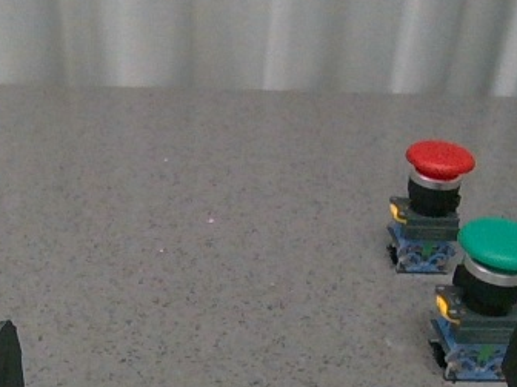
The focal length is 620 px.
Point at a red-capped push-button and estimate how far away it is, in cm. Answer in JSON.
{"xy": [439, 160], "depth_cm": 34.6}
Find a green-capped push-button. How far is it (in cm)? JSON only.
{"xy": [503, 244], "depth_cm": 27.1}
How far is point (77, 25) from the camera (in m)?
0.675
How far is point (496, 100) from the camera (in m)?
0.671
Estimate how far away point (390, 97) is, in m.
0.671
